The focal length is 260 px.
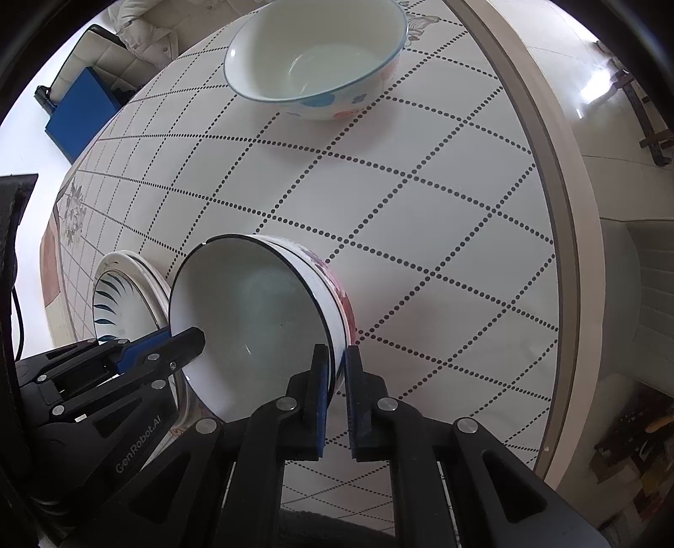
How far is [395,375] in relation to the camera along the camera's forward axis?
0.179 metres

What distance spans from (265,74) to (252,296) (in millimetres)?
178

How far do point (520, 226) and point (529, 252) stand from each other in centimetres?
1.9

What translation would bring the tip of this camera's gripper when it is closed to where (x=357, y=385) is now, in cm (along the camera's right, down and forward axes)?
(0.7, -0.2, -4.1)

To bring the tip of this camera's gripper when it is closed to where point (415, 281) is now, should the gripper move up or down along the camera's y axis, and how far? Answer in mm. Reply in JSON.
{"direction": "up", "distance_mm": 40}

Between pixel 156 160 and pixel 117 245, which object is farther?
pixel 117 245

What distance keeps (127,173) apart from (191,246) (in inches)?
6.47

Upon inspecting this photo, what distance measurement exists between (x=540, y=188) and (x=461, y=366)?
0.141 metres

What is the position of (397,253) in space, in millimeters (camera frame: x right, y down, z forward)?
(41, -22, 165)

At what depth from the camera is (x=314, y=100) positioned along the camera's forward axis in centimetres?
10.5

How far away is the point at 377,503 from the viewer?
8.21 inches

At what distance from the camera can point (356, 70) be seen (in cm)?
14.6

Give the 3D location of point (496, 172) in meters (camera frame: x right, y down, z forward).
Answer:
(0.108, -0.077, 0.137)

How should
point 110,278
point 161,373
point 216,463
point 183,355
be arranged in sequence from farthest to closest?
point 110,278, point 183,355, point 161,373, point 216,463

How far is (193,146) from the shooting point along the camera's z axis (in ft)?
0.623

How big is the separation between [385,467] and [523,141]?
0.293 metres

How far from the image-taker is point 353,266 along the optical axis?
17.4 centimetres

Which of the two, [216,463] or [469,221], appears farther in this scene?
[469,221]

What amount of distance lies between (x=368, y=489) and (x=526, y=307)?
0.225 metres

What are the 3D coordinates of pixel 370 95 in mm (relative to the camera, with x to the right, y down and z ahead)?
(20, -109, 117)

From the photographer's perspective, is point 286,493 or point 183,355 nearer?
point 183,355

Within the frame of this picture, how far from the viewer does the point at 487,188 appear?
141 mm

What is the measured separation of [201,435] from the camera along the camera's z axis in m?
0.058

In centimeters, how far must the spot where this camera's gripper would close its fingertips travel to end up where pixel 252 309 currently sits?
6.3

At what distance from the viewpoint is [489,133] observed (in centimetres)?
13.2

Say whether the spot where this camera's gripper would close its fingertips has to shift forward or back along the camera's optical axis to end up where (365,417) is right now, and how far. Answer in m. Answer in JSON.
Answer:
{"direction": "back", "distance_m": 0.056}

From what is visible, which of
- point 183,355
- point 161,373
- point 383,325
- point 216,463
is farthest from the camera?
point 383,325
